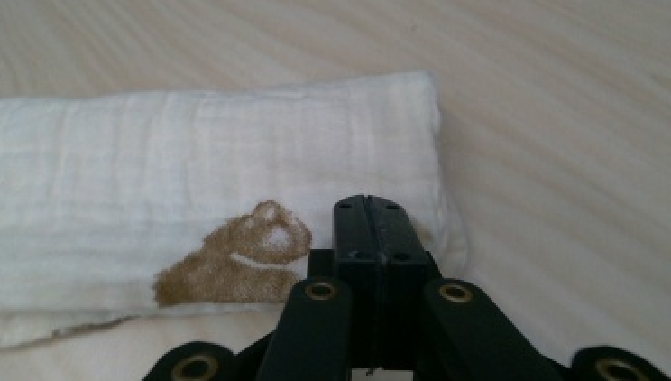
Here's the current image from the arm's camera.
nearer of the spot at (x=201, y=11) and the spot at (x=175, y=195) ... spot at (x=175, y=195)
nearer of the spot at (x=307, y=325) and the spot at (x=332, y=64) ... spot at (x=307, y=325)
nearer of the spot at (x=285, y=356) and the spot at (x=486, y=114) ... spot at (x=285, y=356)
